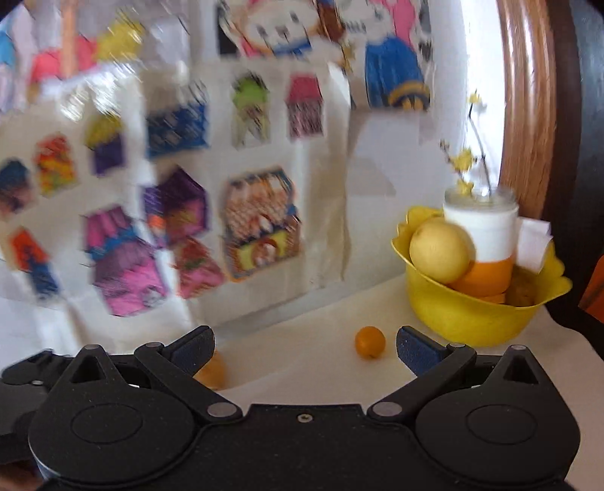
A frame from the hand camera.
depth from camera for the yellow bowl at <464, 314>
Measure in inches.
9 in
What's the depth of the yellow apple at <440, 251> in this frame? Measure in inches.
9 in
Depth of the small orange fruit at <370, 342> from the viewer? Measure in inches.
11 in
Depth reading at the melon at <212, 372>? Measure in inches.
9 in
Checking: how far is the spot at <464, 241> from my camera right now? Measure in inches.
9 in
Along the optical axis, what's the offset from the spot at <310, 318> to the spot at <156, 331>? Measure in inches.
-3 in
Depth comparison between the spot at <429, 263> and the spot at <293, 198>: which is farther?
the spot at <293, 198>
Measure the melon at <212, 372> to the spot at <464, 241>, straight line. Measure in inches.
10 in
